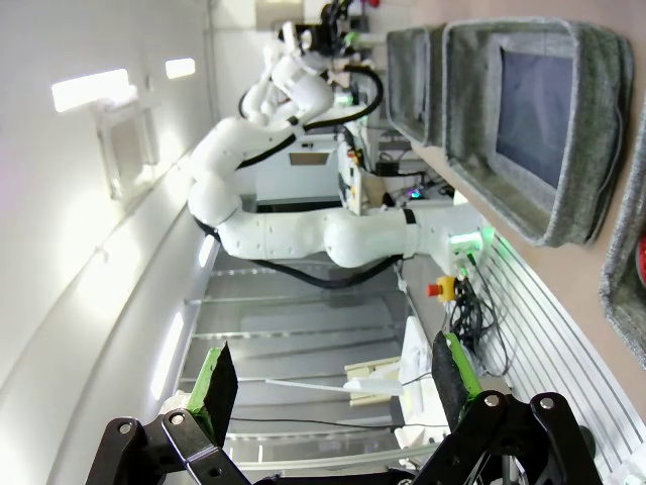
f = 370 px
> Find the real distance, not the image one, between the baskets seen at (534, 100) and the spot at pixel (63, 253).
about 211.4 cm
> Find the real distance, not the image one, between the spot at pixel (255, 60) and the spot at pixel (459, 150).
about 563.4 cm
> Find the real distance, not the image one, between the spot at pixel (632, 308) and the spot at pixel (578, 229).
about 11.4 cm
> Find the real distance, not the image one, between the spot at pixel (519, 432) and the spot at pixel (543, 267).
about 40.6 cm
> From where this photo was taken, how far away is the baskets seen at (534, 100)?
about 38.4 cm
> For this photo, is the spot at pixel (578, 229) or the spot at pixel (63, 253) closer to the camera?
the spot at pixel (578, 229)
